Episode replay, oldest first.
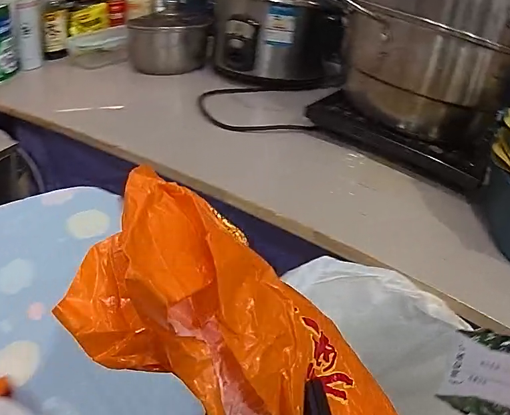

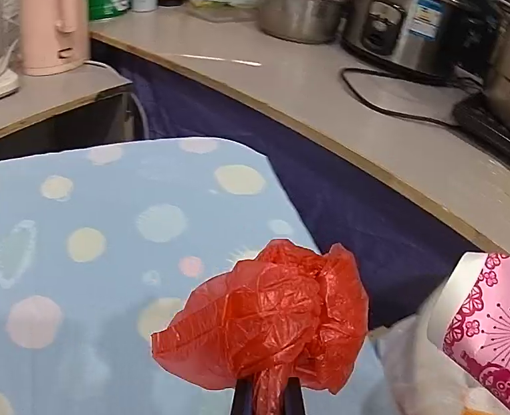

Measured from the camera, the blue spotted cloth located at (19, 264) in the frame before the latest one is 38.5 centimetres away.
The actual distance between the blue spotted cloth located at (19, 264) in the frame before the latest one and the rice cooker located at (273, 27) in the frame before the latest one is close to 56.8 centimetres.
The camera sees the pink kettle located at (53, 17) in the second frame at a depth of 63.4 centimetres.
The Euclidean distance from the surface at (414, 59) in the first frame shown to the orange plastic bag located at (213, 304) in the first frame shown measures 49.8 centimetres.
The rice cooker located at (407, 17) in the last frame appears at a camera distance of 64.4 centimetres.
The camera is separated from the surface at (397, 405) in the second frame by 26.9 centimetres.
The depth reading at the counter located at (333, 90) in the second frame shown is 60.6 centimetres.
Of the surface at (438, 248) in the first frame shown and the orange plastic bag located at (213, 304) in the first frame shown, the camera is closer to the orange plastic bag located at (213, 304) in the first frame shown.
